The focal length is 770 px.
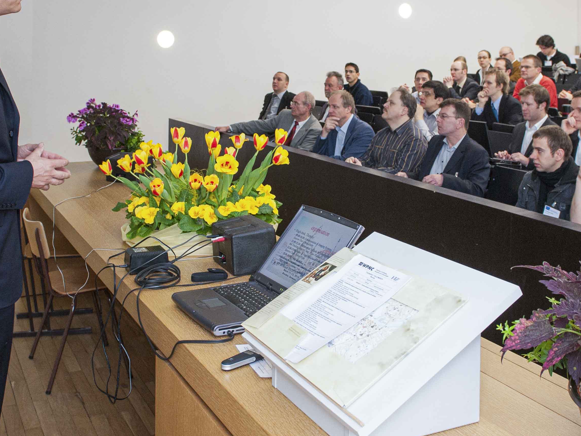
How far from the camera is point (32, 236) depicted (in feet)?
11.2

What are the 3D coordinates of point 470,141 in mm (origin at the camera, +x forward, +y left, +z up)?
(4474, -1050, 448)

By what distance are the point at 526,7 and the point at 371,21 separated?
318 centimetres

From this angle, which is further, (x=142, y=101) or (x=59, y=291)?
(x=142, y=101)

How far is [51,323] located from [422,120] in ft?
11.2

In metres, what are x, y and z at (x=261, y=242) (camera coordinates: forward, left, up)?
(2.26, 0.09, -0.07)

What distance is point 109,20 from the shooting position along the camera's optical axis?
9.75 meters

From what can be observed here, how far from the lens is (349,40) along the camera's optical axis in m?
11.4

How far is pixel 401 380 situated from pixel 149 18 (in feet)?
30.8

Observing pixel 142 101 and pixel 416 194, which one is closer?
pixel 416 194

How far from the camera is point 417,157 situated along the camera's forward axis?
5087 mm

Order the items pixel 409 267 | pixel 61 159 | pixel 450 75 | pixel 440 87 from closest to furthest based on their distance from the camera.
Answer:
pixel 409 267
pixel 61 159
pixel 440 87
pixel 450 75

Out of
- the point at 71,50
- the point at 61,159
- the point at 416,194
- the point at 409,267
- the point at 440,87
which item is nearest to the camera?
the point at 409,267

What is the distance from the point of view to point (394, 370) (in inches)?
48.6

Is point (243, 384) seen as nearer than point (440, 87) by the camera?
Yes

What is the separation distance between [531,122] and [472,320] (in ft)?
15.2

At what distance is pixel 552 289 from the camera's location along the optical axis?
3.94ft

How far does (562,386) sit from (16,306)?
3753mm

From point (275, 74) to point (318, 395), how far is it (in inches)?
358

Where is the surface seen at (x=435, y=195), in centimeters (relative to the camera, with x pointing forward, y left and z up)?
(308, -58, 9)

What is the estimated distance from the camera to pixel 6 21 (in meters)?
9.08

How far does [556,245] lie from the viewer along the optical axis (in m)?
2.42

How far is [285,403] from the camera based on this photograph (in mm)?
1463
